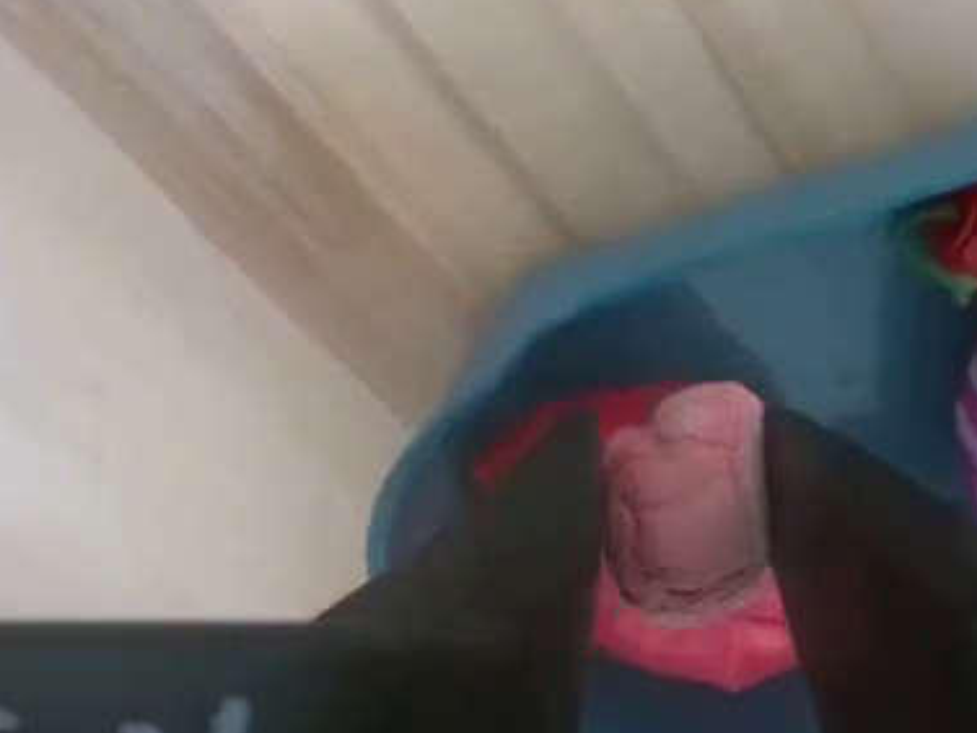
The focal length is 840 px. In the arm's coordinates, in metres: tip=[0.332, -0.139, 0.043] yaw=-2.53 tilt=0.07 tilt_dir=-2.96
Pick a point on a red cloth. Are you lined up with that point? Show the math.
Red cloth: pixel (732, 651)
Where the gripper would land: (694, 437)
Offset right in the picture ≈ 0.009 m
Offset up in the picture ≈ -0.043 m
Picture right, in the arm's axes = (cos(yaw), sin(yaw)) = (cos(-2.53), sin(-2.53)) = (-0.819, -0.574)
Picture up, in the arm's axes = (-sin(yaw), cos(yaw)) = (0.574, -0.819)
Move = offset right * picture right + offset up * picture up = 0.009 * (-0.819, -0.574) + (-0.043) * (0.574, -0.819) = (-0.032, 0.030) m
New position = tip + move = (0.332, -0.139) + (-0.032, 0.030) = (0.300, -0.109) m
Distance to move = sqrt((-0.032)^2 + 0.030^2) = 0.044 m
Lined up (within 0.02 m)? 0.044 >= 0.02, so no
